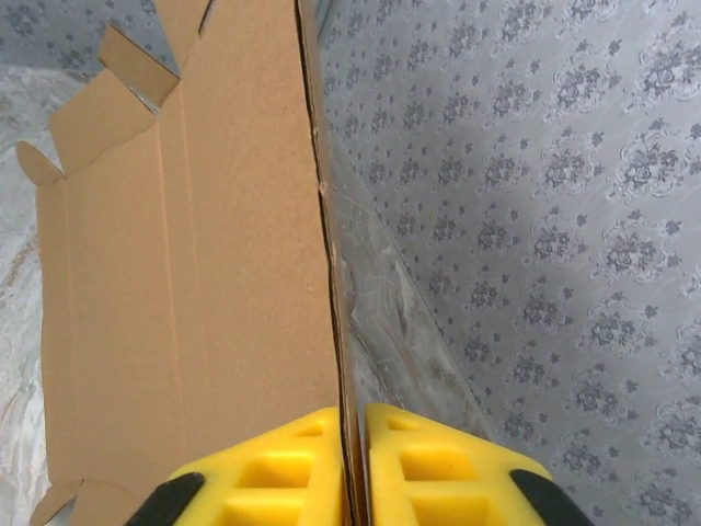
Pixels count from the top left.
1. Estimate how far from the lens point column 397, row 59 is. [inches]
26.7 in
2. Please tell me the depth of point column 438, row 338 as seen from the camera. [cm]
66.0 cm
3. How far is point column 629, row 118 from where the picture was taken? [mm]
420 mm
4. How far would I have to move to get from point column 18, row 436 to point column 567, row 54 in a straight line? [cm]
67.2 cm
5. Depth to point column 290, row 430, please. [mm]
79 mm
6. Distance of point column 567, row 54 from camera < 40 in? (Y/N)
Y
